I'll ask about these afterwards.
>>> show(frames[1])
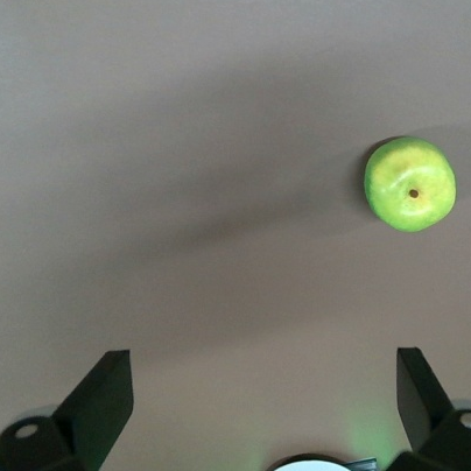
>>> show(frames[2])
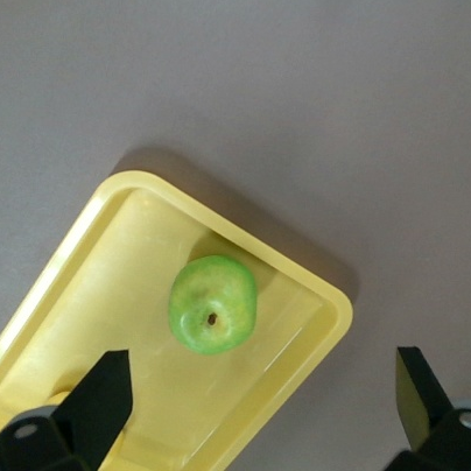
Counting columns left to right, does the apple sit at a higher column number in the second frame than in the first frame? no
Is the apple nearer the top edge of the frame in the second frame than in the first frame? no
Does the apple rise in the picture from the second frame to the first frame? yes
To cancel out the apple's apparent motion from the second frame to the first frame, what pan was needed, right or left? right
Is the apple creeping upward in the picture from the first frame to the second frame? no
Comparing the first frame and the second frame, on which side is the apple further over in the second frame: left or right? left
